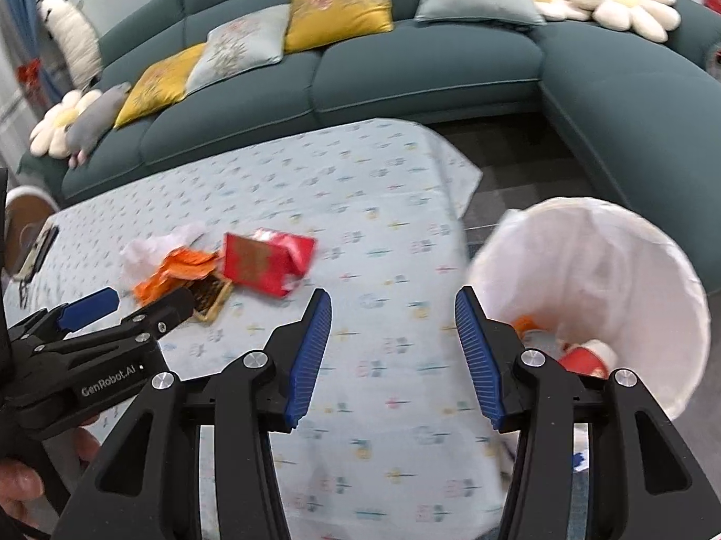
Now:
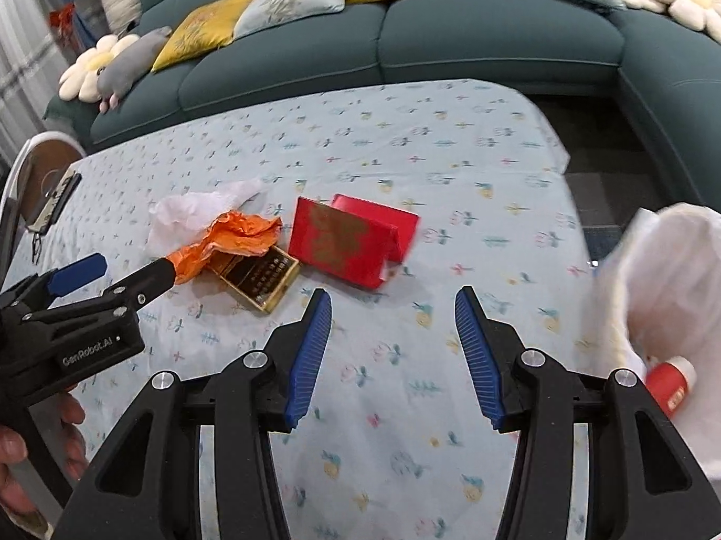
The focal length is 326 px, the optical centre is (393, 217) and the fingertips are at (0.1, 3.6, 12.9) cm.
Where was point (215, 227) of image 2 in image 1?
[168, 259]
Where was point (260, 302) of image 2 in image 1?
[204, 315]
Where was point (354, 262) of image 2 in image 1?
[270, 278]
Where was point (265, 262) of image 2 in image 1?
[207, 284]
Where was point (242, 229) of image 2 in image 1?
[188, 260]
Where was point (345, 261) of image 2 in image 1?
[263, 278]
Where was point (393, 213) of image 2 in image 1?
[297, 239]
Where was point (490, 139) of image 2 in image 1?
[383, 170]
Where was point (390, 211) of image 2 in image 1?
[295, 238]
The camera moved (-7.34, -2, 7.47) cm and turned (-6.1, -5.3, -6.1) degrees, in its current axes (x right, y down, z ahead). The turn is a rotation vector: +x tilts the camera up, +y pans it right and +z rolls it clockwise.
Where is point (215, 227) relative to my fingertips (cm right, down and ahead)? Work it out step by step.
In image 1: (168, 259)
Lens distortion: too large to triangulate
Depth by eye ≈ 24.6 cm
Right of the camera ≈ -15.0 cm
Down from the camera ≈ 0.8 cm
Offset = (right, down, depth) − fingertips = (-15.0, 0.8, 24.6) − (0.1, 3.6, 12.9) = (-15.1, -2.8, 11.7) cm
Between the fingers? no
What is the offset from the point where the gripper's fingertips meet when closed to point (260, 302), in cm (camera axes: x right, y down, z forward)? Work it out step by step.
In image 1: (204, 315)
Lens distortion: too large to triangulate
Depth by eye ≈ 25.3 cm
Right of the camera ≈ -11.2 cm
Down from the camera ≈ 7.2 cm
Offset = (right, down, depth) − fingertips = (-11.2, 7.2, 25.3) − (0.1, 3.6, 12.9) = (-11.3, 3.6, 12.4) cm
Between the fingers? no
